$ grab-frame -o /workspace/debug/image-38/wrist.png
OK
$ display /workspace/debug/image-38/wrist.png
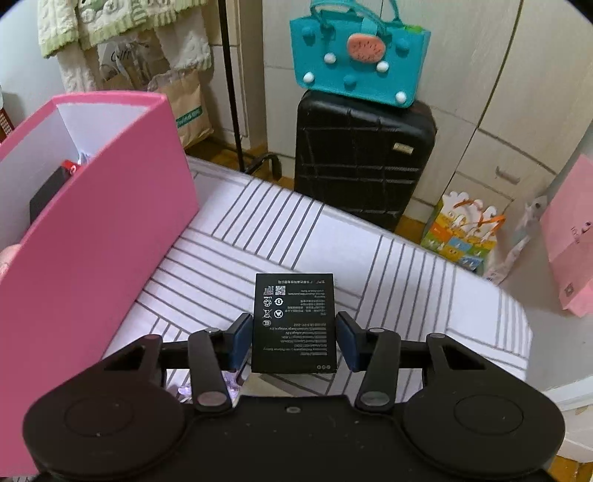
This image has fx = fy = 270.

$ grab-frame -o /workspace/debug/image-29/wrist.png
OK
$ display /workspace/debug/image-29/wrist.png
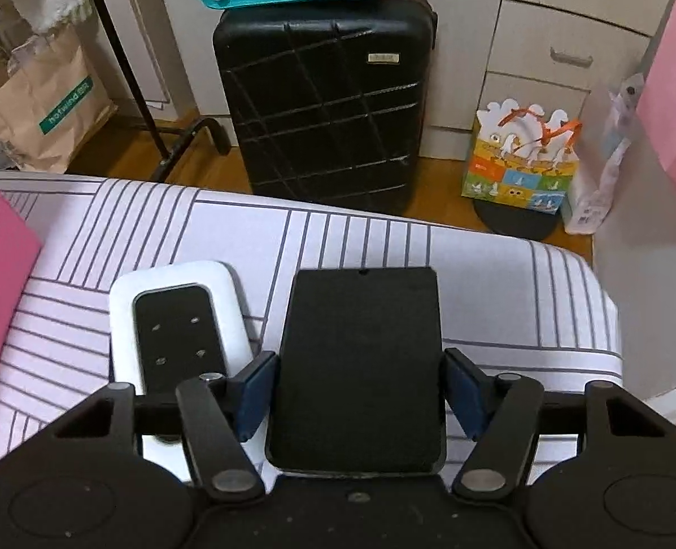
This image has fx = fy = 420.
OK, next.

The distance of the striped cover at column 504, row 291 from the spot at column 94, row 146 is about 55 inches.
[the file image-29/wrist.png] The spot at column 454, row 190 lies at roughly 41 inches from the camera.
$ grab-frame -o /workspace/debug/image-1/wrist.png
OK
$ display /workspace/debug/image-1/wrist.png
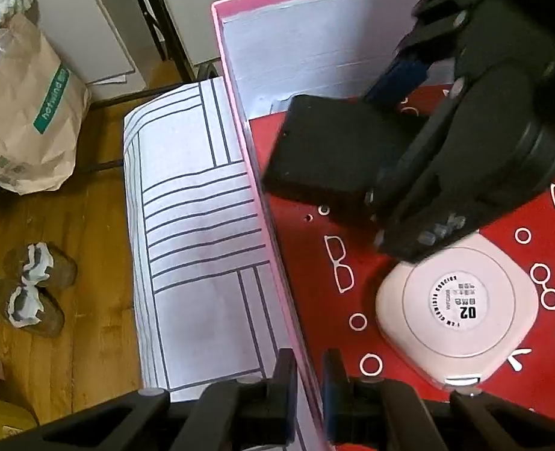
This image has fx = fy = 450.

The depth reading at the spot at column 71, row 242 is 43 inches.
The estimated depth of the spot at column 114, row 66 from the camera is 45 inches.
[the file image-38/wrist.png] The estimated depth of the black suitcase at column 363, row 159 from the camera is 26 inches.
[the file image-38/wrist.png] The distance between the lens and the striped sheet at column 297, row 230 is 9 inches.
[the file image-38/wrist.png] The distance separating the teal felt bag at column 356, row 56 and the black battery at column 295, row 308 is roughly 23 inches.
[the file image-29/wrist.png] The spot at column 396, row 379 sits 5 inches from the camera.
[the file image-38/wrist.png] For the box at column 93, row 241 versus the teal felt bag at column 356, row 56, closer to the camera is the box.
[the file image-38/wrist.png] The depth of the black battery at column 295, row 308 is 6 inches.
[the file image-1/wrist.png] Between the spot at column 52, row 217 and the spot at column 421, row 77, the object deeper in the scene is the spot at column 52, row 217.
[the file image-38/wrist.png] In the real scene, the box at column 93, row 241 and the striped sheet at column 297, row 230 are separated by 6 inches, point to point.
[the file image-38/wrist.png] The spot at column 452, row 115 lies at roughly 25 inches from the camera.
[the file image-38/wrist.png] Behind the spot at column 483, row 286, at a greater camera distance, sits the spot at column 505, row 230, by 22 inches.
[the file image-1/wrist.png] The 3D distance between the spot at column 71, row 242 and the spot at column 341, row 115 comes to 40 inches.
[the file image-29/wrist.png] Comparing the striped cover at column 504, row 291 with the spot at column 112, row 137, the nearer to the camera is the striped cover at column 504, row 291.
